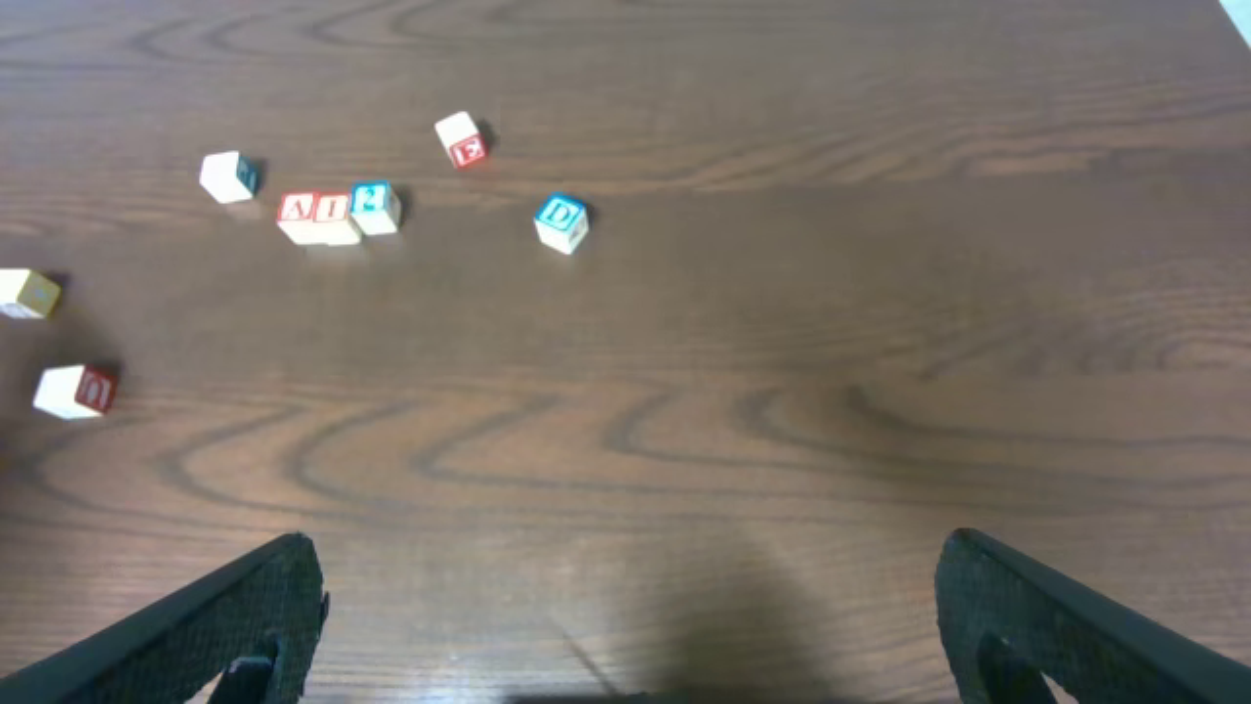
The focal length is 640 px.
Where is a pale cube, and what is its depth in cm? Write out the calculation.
Position in the image: (561, 221)
Edges: (538, 211), (585, 234)
Size in pixels = sqrt((585 - 538)^2 + (234 - 211)^2) = 52 px
Physical size ≈ 4.1 cm
Distance from the camera = focal length * physical size / size in pixels = 640 * 4.1 / 52 = 50.5 cm
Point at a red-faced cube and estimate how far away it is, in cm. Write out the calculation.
Position in the image: (75, 392)
Edges: (75, 366), (75, 419)
Size in pixels = 419 - 366 = 53 px
Physical size ≈ 4.0 cm
Distance from the camera = focal length * physical size / size in pixels = 640 * 4.0 / 53 = 48.3 cm
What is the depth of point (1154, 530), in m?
0.392
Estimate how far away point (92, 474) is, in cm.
46.6
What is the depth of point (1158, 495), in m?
0.400
